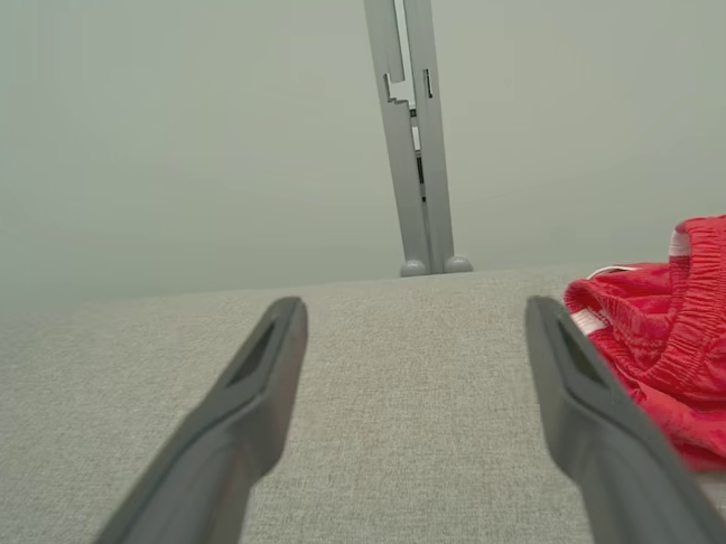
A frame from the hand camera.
1. What's the z-distance of pixel (526, 195) from the camera in inches?
roughly 27.6 inches
2. How far is pixel (416, 47) from where the picture was taken in inches?
roughly 25.3 inches
3. Which of the two, pixel (659, 376) or pixel (348, 226), is further from the camera?
pixel (348, 226)
